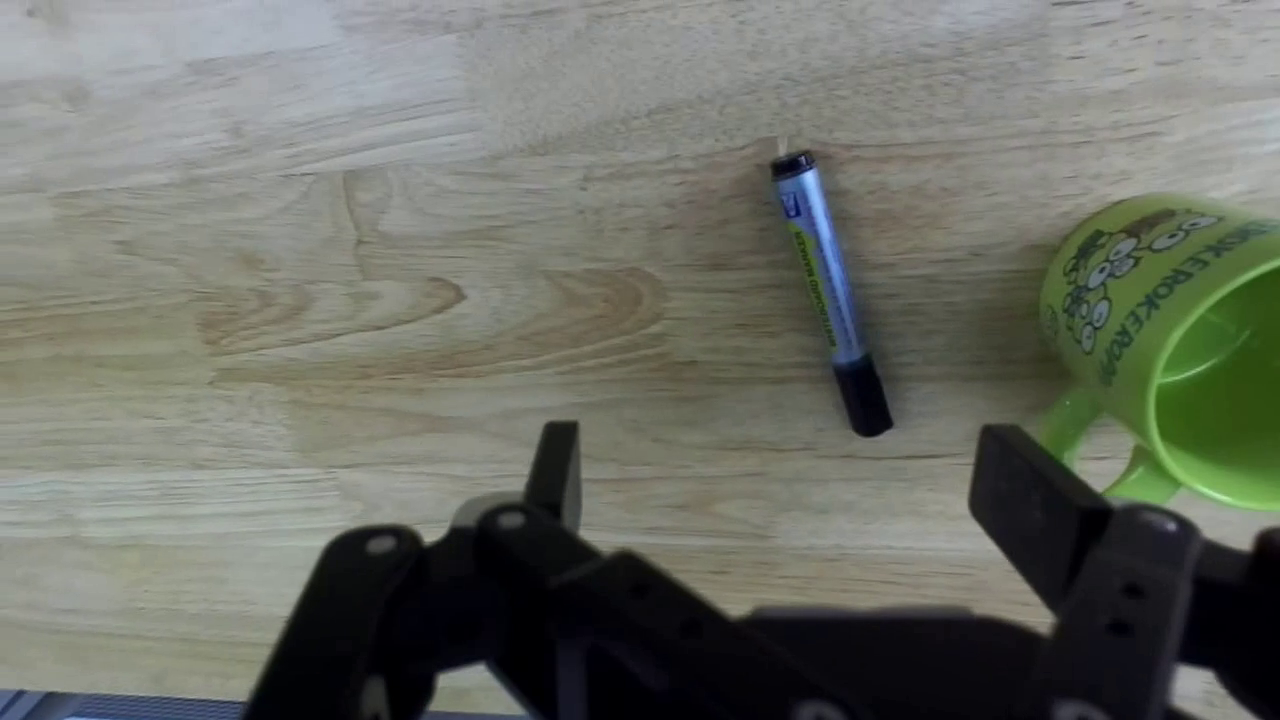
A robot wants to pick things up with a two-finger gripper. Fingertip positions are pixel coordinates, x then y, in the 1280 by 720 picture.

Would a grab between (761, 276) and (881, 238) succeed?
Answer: Yes

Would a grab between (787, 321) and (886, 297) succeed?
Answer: Yes

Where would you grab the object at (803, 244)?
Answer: [[790, 312], [878, 284]]

